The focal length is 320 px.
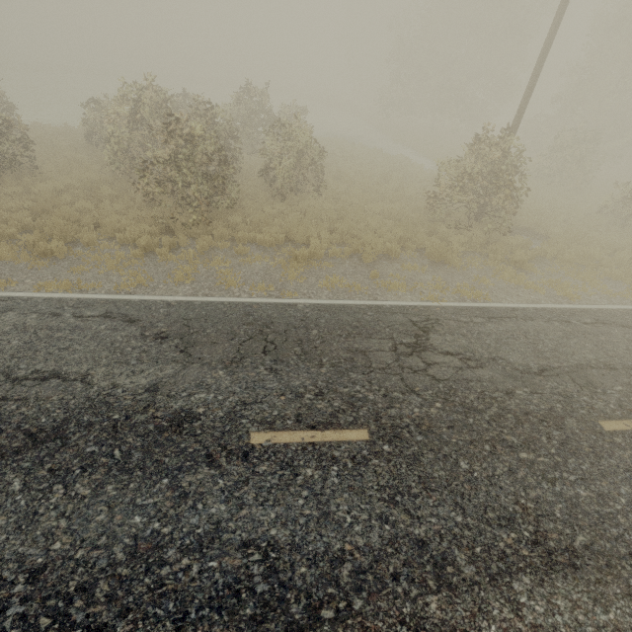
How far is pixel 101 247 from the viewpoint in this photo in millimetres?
8969

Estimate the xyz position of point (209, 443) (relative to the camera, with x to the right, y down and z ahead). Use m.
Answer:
(-1.51, 1.81, 4.48)

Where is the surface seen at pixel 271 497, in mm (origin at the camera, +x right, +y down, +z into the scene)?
(-571, 2303, 4016)

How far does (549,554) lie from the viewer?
382 centimetres

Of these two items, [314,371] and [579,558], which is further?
[314,371]

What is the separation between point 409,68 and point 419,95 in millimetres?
3133

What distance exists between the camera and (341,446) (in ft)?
15.2

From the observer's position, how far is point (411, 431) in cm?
494

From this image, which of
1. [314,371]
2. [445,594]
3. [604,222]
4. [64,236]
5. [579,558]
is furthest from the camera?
[604,222]

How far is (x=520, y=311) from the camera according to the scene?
26.6ft

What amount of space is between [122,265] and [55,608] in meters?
7.18

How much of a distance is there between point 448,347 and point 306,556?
471 cm

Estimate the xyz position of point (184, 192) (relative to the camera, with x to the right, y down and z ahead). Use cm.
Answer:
(-436, -410, 1045)

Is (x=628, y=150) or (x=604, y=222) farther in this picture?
(x=628, y=150)

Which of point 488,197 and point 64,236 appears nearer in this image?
point 64,236

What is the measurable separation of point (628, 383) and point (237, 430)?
751cm

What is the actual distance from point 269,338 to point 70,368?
3379mm

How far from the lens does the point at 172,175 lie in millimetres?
9656

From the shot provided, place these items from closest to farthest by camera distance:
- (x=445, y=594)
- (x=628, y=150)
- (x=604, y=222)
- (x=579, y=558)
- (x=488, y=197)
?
1. (x=445, y=594)
2. (x=579, y=558)
3. (x=488, y=197)
4. (x=604, y=222)
5. (x=628, y=150)

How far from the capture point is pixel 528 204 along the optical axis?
51.5ft

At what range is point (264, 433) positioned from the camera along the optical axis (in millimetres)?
4691
